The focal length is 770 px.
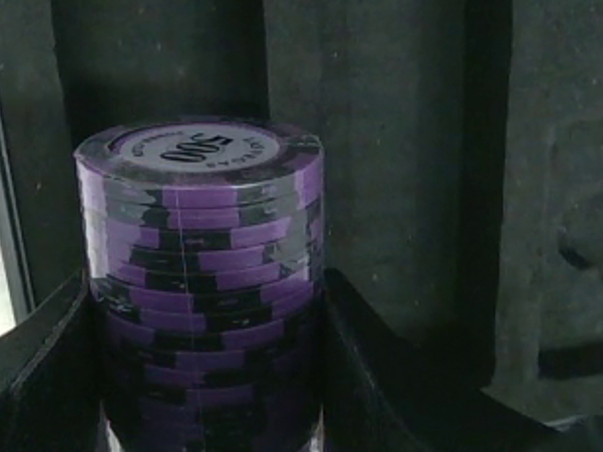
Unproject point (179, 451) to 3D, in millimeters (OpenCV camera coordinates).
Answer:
(-20, 36, 122)

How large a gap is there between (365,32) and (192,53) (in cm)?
3.9

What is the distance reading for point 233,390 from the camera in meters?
0.119

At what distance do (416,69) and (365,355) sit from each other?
0.093 metres

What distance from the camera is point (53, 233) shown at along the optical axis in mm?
152

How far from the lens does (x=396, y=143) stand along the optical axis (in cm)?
18.2

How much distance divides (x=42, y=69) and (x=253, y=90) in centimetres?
4.6

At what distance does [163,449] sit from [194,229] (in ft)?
0.127

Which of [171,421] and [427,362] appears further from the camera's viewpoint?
[171,421]

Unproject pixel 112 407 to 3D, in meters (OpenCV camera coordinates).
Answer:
(-0.032, 0.031, 0.129)

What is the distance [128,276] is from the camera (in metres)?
0.114

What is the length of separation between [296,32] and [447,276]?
79 mm

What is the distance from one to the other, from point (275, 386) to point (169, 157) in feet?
0.130

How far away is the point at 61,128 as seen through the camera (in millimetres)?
144

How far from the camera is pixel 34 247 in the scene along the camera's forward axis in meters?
0.152

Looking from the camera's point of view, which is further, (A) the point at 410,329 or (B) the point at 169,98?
(A) the point at 410,329

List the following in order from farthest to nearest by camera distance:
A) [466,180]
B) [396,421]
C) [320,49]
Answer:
[466,180], [320,49], [396,421]

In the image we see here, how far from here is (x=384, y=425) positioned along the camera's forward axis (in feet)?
0.261

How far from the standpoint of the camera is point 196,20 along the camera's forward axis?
15.9cm

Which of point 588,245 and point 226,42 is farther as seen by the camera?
point 588,245

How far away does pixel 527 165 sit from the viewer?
0.573 ft

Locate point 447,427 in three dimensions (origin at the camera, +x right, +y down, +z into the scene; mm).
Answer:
(14, 20, 77)

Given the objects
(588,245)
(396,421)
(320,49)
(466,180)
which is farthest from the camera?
(588,245)
